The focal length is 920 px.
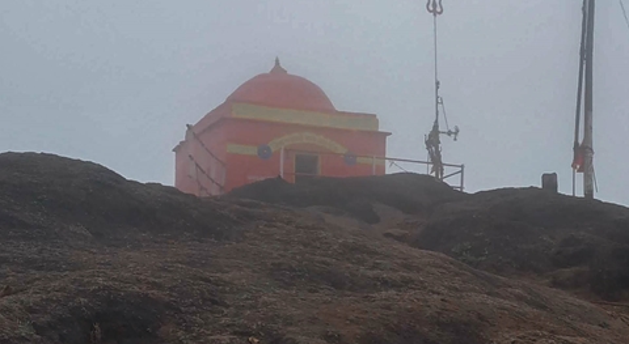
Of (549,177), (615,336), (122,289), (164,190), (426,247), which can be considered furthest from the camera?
(549,177)

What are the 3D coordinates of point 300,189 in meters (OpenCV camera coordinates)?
(-0.26, 0.35, 18.49)

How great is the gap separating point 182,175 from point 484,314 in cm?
2049

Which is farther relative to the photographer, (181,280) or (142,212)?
(142,212)

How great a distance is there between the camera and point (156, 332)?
4950 millimetres

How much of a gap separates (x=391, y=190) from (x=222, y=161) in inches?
229

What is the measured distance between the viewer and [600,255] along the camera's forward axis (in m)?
10.3

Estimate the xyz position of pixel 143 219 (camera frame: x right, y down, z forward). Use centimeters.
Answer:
(-152, 43, 854)

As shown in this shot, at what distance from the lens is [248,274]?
6586 mm

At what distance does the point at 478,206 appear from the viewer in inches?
576

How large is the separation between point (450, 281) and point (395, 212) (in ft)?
32.9

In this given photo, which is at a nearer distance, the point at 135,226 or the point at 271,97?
the point at 135,226

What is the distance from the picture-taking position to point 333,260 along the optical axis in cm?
756

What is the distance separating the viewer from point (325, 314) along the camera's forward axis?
5561 millimetres

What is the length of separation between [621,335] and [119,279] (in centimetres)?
393

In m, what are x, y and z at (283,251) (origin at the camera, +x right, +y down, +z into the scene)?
(-0.25, 0.66, 7.66)

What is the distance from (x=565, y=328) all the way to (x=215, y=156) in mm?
18012

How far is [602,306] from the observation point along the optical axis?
29.0 ft

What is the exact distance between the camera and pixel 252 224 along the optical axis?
910 centimetres

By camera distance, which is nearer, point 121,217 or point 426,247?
point 121,217

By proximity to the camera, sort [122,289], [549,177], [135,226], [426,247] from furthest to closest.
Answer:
[549,177], [426,247], [135,226], [122,289]

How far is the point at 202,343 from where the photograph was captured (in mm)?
4853

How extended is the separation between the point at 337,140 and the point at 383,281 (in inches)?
694
